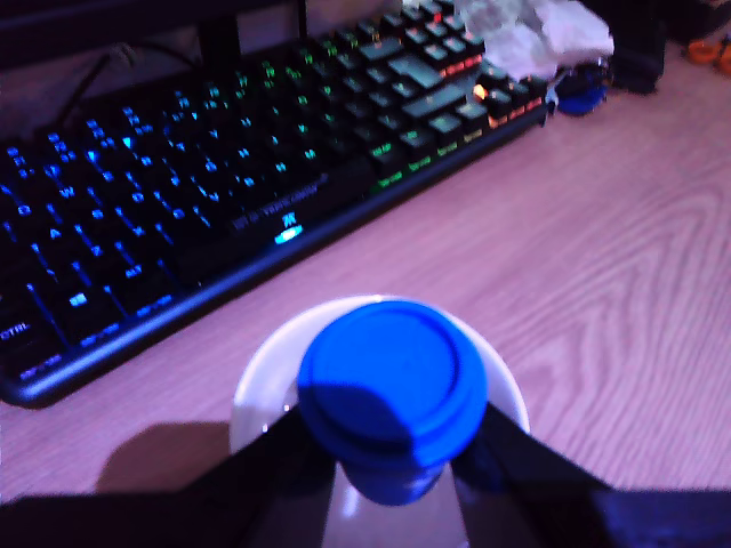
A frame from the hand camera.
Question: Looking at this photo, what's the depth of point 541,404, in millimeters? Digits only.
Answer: 237

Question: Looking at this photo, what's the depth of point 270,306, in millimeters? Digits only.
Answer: 260

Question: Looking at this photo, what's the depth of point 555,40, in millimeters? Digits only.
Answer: 388

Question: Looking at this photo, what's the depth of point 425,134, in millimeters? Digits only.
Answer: 301

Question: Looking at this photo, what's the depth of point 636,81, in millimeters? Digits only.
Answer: 409

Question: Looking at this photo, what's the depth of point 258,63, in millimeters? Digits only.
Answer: 319

